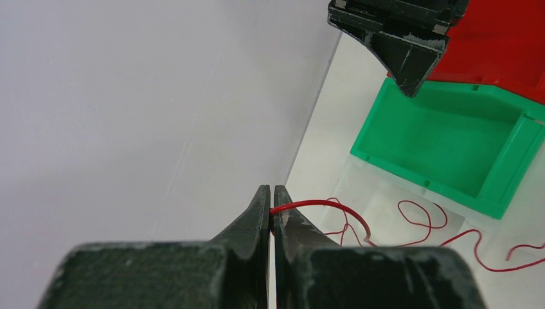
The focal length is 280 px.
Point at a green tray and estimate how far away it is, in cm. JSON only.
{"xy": [455, 138], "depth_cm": 36.4}
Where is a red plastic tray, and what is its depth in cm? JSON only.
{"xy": [494, 55], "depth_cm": 35.6}
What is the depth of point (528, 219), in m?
0.283
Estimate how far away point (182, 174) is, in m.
0.547
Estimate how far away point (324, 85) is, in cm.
63.0
